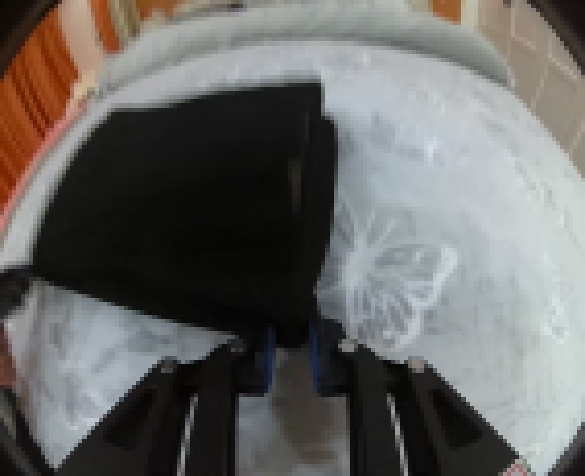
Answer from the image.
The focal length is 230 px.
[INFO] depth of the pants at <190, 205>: 14.6 cm
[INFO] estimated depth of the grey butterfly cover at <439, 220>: 14.1 cm
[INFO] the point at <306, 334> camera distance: 11.3 cm
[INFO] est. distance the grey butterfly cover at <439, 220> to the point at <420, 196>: 2.4 cm
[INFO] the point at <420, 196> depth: 15.3 cm
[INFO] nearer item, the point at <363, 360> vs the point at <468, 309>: the point at <363, 360>
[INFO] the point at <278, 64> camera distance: 33.9 cm
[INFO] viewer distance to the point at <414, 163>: 17.0 cm
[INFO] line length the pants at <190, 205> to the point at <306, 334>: 11.4 cm
